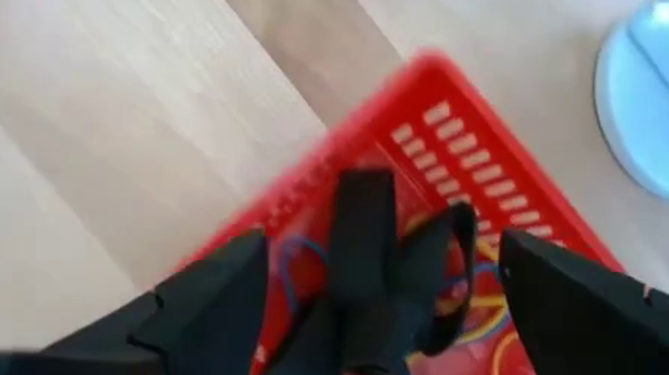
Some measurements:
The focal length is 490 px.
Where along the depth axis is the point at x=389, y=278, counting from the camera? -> 0.167 m
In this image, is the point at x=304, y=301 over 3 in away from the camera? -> Yes
